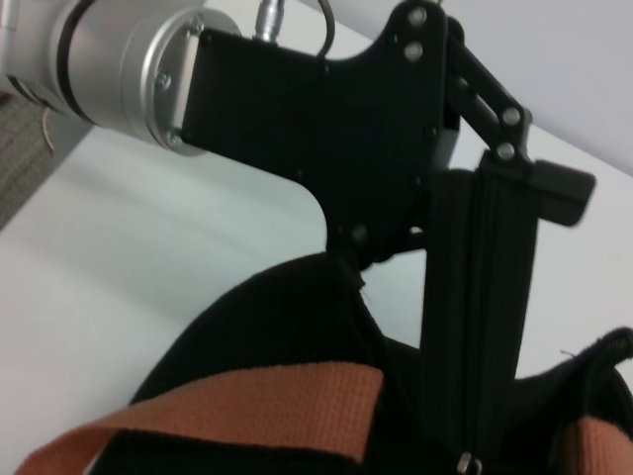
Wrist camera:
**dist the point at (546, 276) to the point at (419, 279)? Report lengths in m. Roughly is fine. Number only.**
0.12

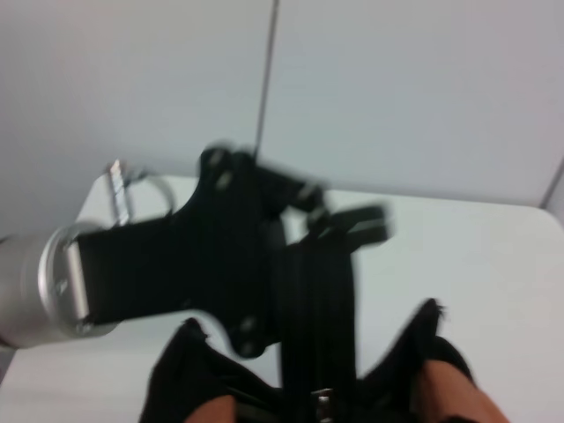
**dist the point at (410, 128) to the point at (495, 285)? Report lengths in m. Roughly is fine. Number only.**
0.22

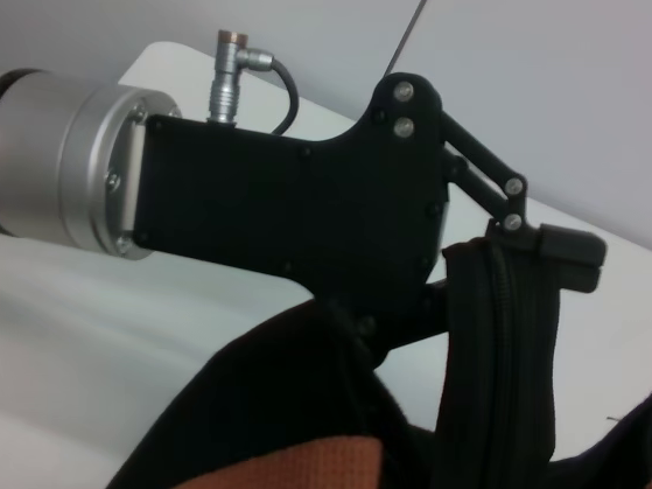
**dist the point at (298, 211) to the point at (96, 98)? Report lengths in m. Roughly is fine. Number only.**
0.06

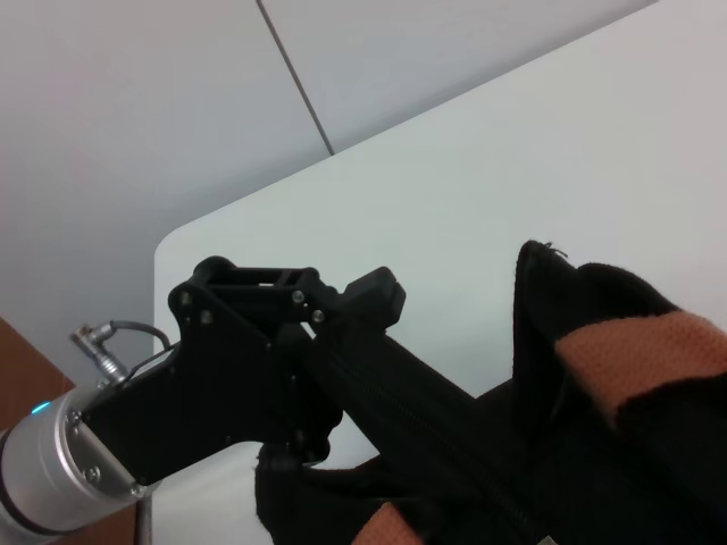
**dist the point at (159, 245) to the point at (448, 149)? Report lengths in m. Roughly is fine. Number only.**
0.28

